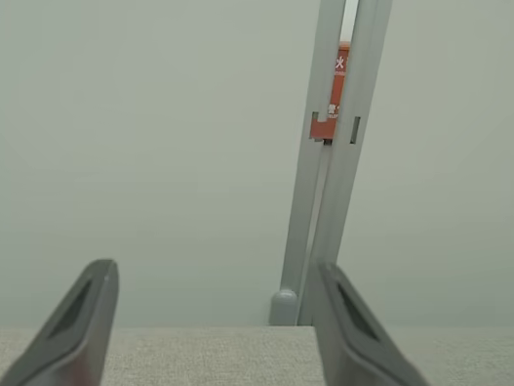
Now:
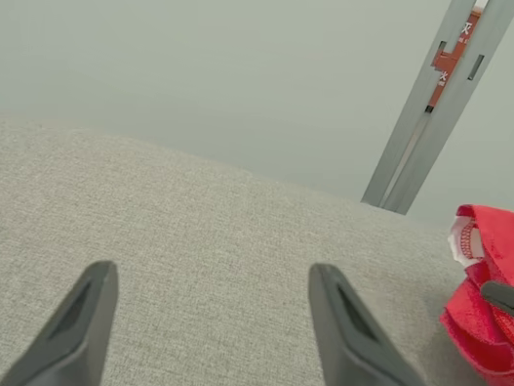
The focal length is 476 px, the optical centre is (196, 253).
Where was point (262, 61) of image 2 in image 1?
[130, 175]
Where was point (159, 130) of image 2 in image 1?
[36, 273]
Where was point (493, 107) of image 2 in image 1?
[383, 165]
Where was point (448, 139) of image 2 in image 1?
[348, 207]
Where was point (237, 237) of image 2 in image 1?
out of view
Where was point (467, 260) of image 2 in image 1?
out of view
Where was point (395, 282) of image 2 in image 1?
out of view
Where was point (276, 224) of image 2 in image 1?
out of view
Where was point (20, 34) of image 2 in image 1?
out of view
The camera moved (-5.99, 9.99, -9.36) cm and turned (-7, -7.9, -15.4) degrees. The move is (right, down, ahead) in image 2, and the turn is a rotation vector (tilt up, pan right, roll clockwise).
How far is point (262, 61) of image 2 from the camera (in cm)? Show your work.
In image 1: (130, 175)
Lens distortion: small
Corrected for the turn = (130, 175) rotated by (7, 7.9, 15.4) degrees = (226, 109)
Disparity in y = 109 - 61 = 48 px
Pixels from centre = 109 - 253 = -144 px
Depth = (focal length × move down - pixels from centre × move ahead) / disparity = (476 × 9.99 - (-144) × (-9.36)) / 48 = (4755.24 - 1347.84) / 48 = 3407.4 / 48 = 71.0 cm
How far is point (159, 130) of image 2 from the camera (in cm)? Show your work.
In image 1: (36, 273)
Lens distortion: small
Corrected for the turn = (36, 273) rotated by (7, 7.9, 15.4) degrees = (113, 182)
Disparity in y = 182 - 130 = 52 px
Pixels from centre = 182 - 253 = -71 px
Depth = (focal length × move down - pixels from centre × move ahead) / disparity = (476 × 9.99 - (-71) × (-9.36)) / 52 = (4755.24 - 664.56) / 52 = 4090.68 / 52 = 78.7 cm
